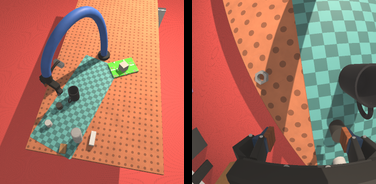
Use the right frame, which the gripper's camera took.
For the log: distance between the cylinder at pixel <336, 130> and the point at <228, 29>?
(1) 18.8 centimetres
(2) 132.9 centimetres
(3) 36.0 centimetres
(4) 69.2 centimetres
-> 2
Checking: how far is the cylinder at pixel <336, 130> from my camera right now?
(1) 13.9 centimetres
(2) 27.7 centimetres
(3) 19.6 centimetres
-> 3
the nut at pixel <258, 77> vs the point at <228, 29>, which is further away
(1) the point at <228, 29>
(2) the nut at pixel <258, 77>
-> 1
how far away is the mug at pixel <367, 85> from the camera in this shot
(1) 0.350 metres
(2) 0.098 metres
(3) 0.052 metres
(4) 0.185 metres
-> 4
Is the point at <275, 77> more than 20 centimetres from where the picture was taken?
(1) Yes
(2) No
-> 1
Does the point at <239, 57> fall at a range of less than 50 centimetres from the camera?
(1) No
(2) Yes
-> 1
